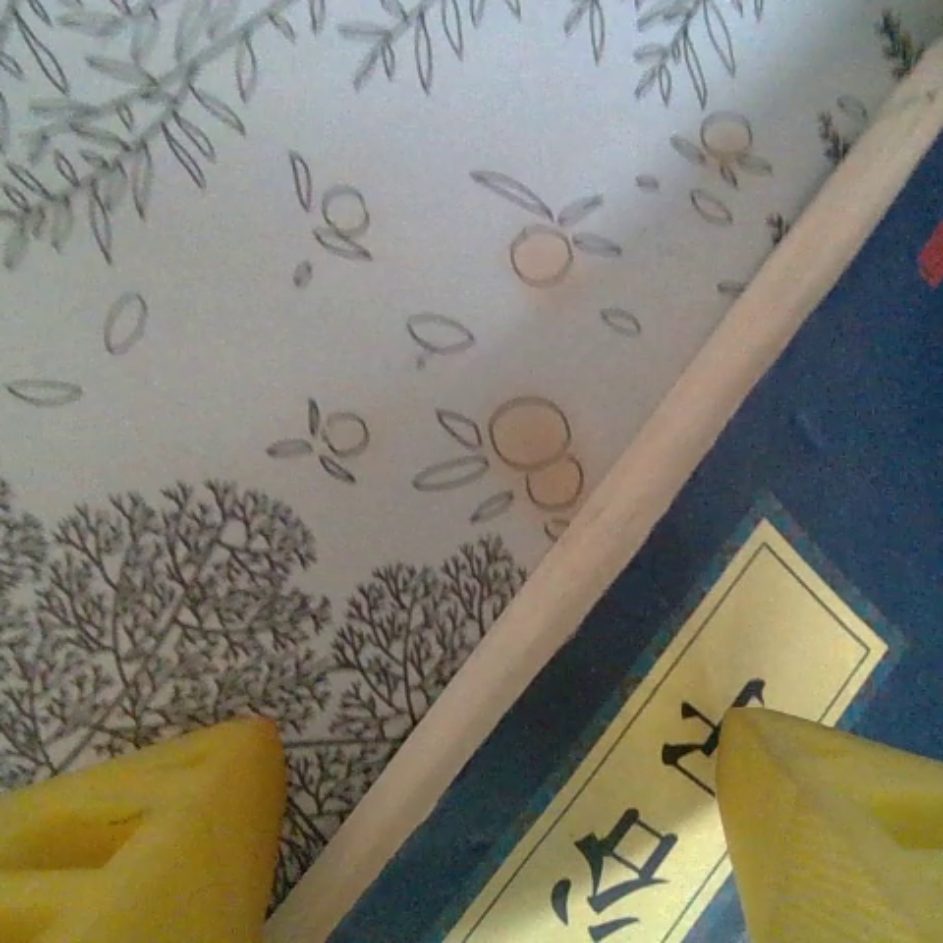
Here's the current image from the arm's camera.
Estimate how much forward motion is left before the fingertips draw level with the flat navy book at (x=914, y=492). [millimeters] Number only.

25

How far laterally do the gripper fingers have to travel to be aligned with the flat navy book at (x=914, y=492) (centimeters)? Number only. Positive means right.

+5.8

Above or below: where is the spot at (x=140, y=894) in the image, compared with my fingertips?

below

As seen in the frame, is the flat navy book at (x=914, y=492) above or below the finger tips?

above

